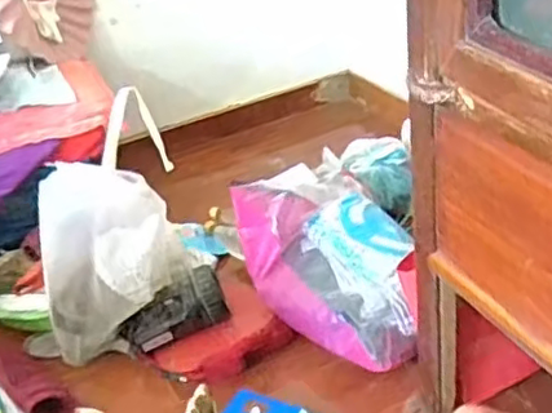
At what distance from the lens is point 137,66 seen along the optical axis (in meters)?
2.003

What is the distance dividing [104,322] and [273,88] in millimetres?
1161

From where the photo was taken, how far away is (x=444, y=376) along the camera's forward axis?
44.20 inches

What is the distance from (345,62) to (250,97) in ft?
1.137

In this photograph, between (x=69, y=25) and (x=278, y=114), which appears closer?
(x=69, y=25)

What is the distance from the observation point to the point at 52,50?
5.439ft

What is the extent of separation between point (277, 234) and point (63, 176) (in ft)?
1.268

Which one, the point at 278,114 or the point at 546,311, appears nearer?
the point at 546,311

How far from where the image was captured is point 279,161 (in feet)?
7.172

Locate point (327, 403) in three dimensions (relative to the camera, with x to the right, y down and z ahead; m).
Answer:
(0.093, 0.354, 1.365)

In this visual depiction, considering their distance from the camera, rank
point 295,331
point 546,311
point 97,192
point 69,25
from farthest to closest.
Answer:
point 69,25 → point 295,331 → point 97,192 → point 546,311

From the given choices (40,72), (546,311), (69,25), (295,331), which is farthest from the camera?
(69,25)

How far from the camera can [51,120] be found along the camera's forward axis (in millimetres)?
1531

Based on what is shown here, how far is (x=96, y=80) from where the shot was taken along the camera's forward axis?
5.260 feet

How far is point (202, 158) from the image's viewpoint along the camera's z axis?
2.073 m

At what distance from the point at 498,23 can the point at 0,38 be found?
112.8 centimetres

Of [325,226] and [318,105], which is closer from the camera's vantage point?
[325,226]

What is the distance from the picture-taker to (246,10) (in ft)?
7.302

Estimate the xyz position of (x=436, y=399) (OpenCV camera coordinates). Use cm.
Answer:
(24.4, 29.4, 115.2)

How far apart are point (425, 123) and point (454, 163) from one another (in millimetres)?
67

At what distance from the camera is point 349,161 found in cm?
180.7

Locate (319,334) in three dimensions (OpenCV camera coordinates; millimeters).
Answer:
(75, 220, 1304)

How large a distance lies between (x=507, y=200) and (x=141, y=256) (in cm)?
68.0
